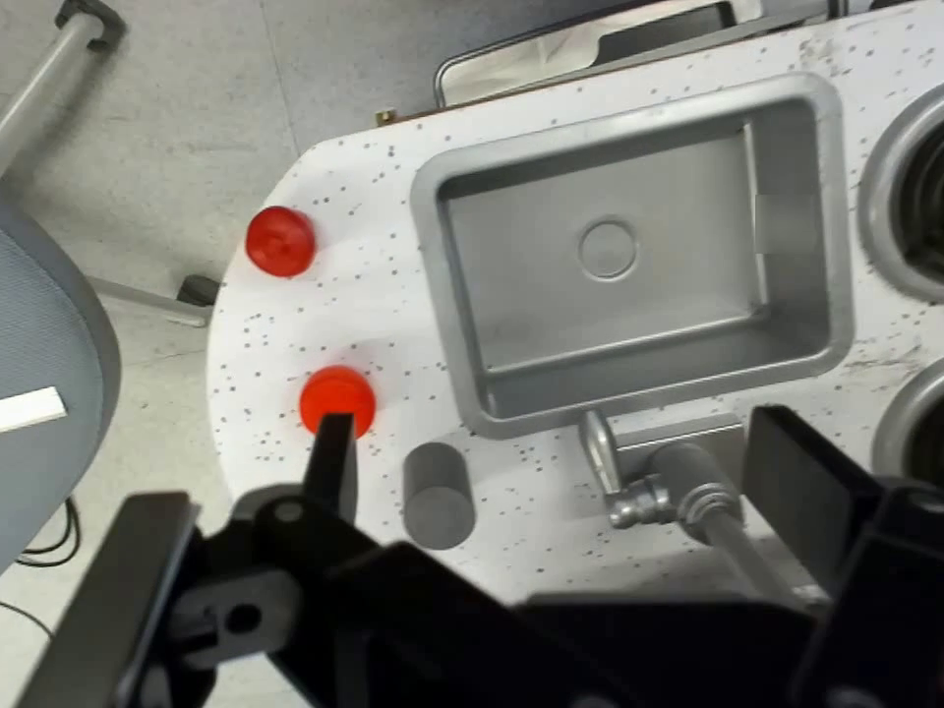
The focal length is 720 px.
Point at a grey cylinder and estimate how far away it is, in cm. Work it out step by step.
Pixel: (438, 495)
Opposite edges: (403, 496), (472, 496)
Apparent size = 472 - 403 = 69 px
Real size ≈ 4.0 cm
Distance from the camera = focal length × real size / apparent size = 720 × 4.0 / 69 = 41.7 cm
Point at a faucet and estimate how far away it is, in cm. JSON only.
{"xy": [693, 487], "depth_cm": 41.0}
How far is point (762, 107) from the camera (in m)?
0.42
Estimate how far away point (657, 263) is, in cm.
50.7
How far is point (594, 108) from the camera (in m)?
0.42
